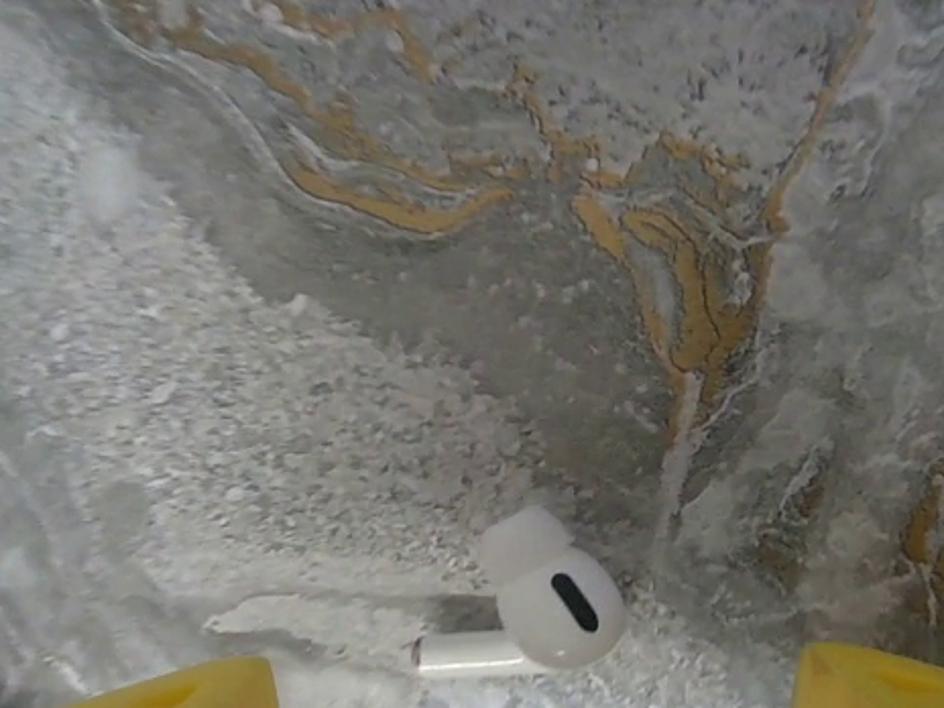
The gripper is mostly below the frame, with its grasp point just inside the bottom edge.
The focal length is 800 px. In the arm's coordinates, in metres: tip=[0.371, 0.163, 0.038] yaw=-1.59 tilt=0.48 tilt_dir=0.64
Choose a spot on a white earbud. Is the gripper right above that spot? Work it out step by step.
White earbud: pixel (534, 607)
Where the gripper would land: (547, 670)
Error right in the picture: about -0.001 m
Error up in the picture: about 0.008 m
Picture right, in the arm's axes = (cos(yaw), sin(yaw)) = (cos(-1.59), sin(-1.59)) = (-0.019, -1.000)
Picture up, in the arm's axes = (-sin(yaw), cos(yaw)) = (1.000, -0.019)
Move = error right * picture right + error up * picture up = -0.001 * (-0.019, -1.000) + 0.008 * (1.000, -0.019) = (0.008, 0.001) m
Target = tip + move = (0.371, 0.163) + (0.008, 0.001) = (0.379, 0.164) m
Distance to move = sqrt(0.008^2 + 0.001^2) = 0.008 m
Lined up (within 0.02 m)? 0.008 < 0.02, so yes
